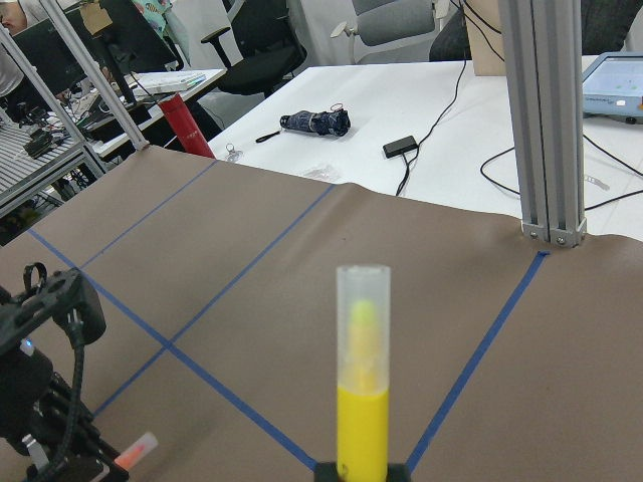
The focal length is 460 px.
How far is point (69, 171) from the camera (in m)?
1.821
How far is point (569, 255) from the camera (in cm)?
54.6
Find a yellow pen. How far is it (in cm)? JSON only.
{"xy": [363, 285], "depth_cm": 13.9}
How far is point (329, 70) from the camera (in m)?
1.641
